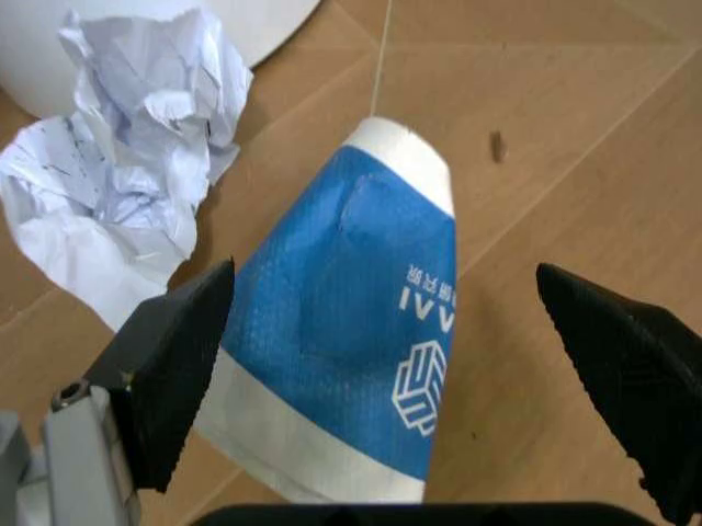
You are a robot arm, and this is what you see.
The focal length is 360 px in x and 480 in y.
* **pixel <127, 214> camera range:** 18.1 cm
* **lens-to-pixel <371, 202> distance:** 14.3 cm
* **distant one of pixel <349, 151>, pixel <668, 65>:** Pixel <668, 65>
